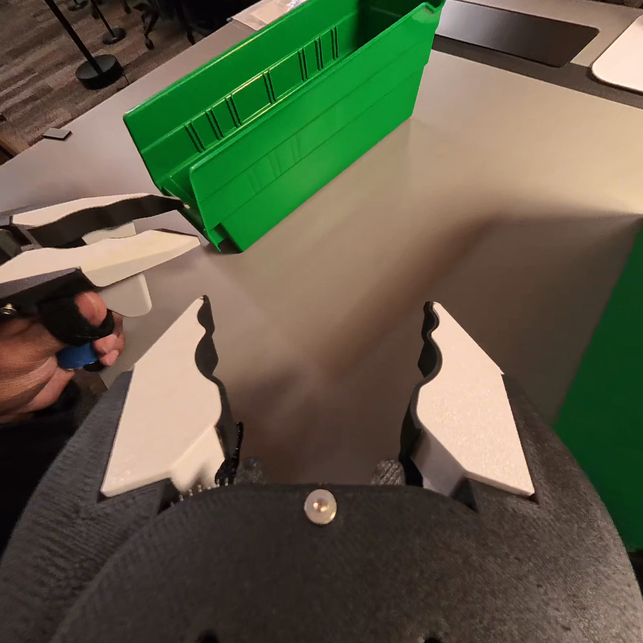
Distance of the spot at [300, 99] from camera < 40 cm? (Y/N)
Y

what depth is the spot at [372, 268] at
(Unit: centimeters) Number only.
25.0

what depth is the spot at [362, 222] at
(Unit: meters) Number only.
0.271

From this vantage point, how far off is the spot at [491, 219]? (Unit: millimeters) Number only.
253

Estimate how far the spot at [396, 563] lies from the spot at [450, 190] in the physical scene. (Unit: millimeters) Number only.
310

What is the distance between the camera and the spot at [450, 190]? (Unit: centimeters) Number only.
27.3

